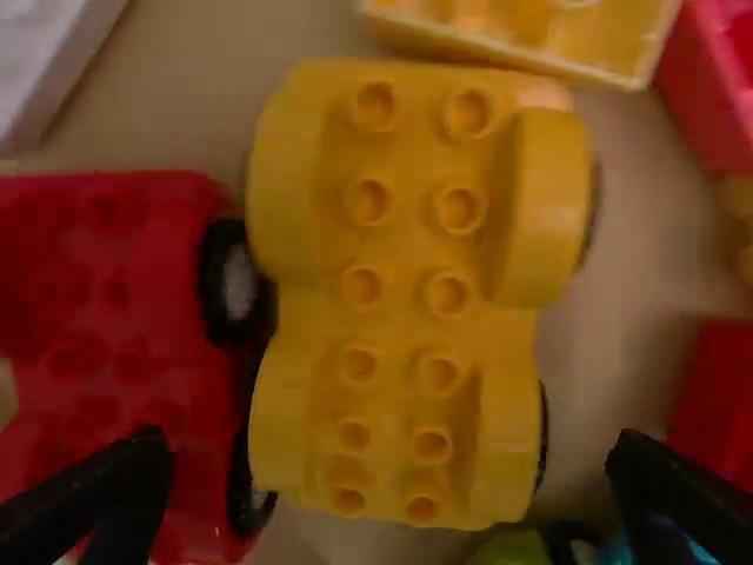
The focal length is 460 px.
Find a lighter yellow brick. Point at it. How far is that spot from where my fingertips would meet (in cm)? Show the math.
Where the fingertips would meet: at (388, 453), depth ≈ 9.5 cm
Lighter yellow brick: at (517, 33), depth ≈ 7.7 cm
Forward = object depth − fingertip depth = 7.7 − 9.5 = -1.8 cm
Right of the fingertips ≈ 2.1 cm
Down from the fingertips ≈ -7.7 cm
Total distance = √(forward² + right² + down²) = √((-1.8)² + 2.1² + (-7.7)²) = 8.2 cm
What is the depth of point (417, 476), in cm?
8.5
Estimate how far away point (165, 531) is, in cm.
9.9
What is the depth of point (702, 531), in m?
0.068
